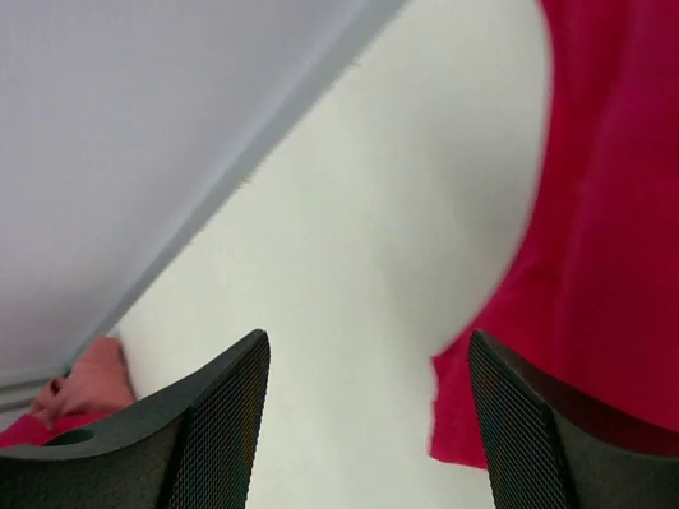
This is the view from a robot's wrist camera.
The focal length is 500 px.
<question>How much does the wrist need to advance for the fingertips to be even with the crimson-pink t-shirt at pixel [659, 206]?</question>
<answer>about 3.2 cm</answer>
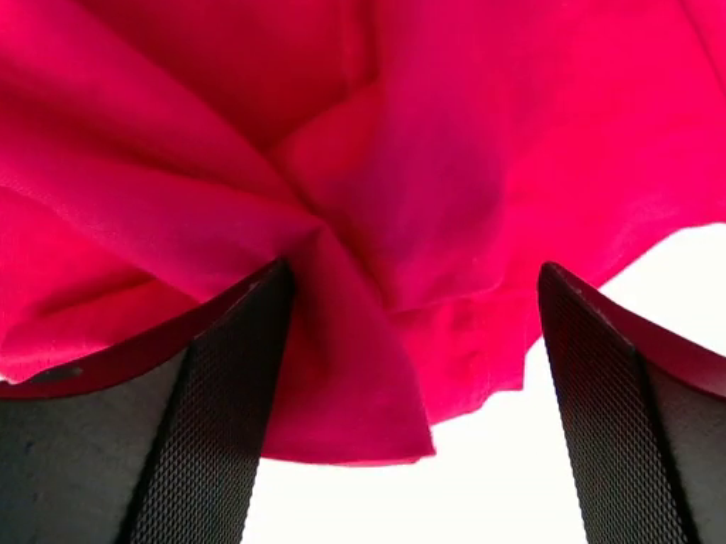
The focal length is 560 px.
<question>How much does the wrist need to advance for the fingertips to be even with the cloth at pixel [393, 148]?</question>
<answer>about 2.1 cm</answer>
